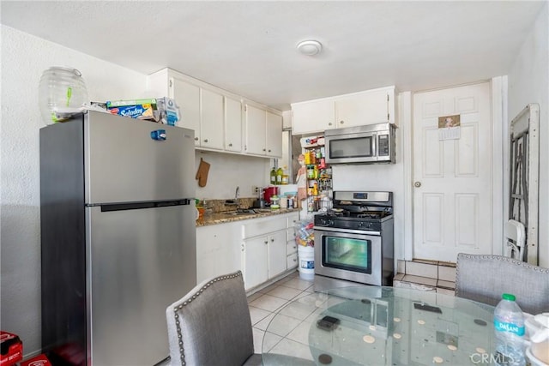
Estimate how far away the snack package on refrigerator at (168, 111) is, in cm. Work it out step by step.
Endpoints: (168, 97), (168, 125)
True span ≈ 20.7 cm
Span in pixels = 125 - 97 = 28 px
Focal length ≈ 280 px
Distance from the camera = focal length × true span / span in pixels = 280 × 20.7 / 28 = 207.0 cm
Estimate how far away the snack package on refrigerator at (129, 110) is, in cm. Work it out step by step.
Endpoints: (106, 110), (158, 110)
True span ≈ 35.7 cm
Span in pixels = 158 - 106 = 52 px
Distance from the camera = focal length × true span / span in pixels = 280 × 35.7 / 52 = 192.2 cm
